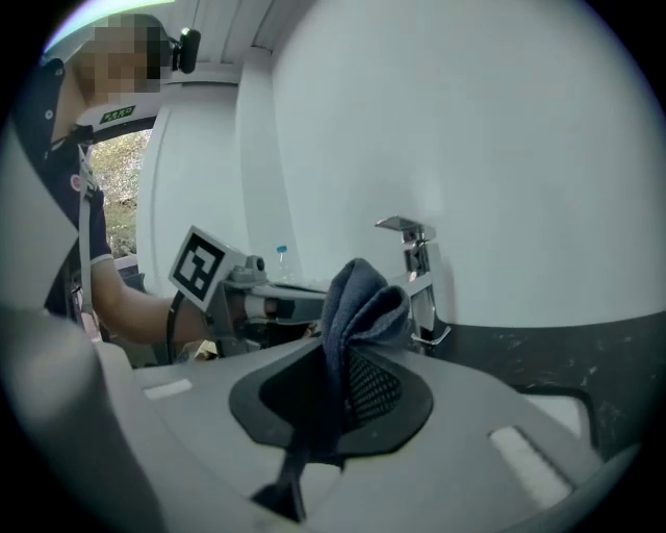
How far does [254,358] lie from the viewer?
0.216ft

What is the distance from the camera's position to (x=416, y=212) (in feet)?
0.888

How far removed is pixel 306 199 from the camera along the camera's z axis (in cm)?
54.7

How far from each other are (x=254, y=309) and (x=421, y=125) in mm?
394

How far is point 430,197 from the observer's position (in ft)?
0.801

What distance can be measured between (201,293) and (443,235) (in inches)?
13.73

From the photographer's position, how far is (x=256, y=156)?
0.591m

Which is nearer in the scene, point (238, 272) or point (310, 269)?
point (238, 272)

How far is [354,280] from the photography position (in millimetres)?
104

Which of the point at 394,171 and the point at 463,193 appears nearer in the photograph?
the point at 463,193

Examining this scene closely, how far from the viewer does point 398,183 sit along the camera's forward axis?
0.286 meters

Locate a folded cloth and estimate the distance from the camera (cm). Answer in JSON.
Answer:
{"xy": [352, 312], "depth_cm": 9.7}

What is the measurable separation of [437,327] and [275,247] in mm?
586

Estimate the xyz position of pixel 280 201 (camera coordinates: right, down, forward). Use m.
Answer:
(-0.234, -0.265, 0.637)

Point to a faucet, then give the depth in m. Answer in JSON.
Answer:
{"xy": [417, 279], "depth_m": 0.189}

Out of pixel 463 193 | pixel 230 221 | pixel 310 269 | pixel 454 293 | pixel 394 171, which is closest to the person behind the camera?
pixel 463 193

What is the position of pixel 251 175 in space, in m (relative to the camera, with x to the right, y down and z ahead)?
(-0.354, -0.371, 0.576)

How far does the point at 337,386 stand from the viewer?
0.291 ft

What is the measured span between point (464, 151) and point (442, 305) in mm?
251
